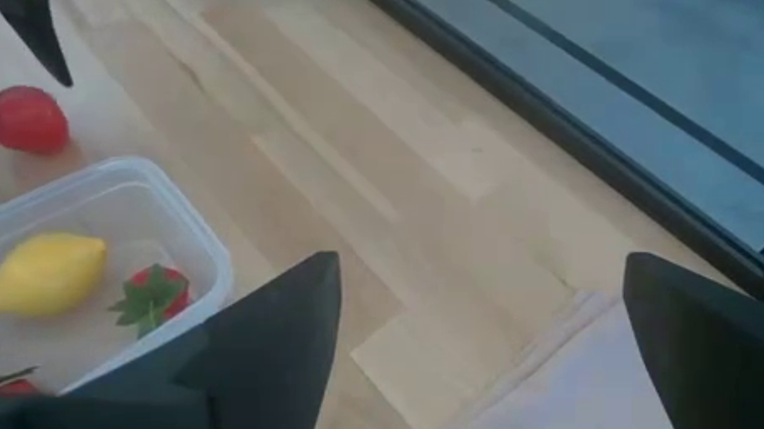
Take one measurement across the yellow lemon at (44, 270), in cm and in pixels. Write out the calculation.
Real size ≈ 4.4 cm
Edges: (41, 315), (47, 233)
Size in pixels = √((47 - 41)² + (315 - 233)²) = 82 px
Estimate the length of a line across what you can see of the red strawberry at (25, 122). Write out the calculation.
Real size ≈ 4.3 cm
Edges: (20, 149), (33, 86)
Size in pixels = √((33 - 20)² + (149 - 86)²) = 64 px
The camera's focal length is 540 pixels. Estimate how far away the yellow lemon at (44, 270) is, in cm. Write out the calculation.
Distance from the camera = focal length × real size / size in pixels = 540 × 4.4 / 82 = 29.0 cm
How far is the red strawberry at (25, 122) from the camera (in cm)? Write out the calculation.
Distance from the camera = focal length × real size / size in pixels = 540 × 4.3 / 64 = 36.3 cm
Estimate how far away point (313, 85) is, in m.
0.464
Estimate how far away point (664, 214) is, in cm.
42.1
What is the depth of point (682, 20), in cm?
230.7
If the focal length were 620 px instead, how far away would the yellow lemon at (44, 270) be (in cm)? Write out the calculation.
Distance from the camera = focal length × real size / size in pixels = 620 × 4.4 / 82 = 33.3 cm
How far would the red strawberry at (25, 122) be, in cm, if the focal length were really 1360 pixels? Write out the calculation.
Distance from the camera = focal length × real size / size in pixels = 1360 × 4.3 / 64 = 91.4 cm
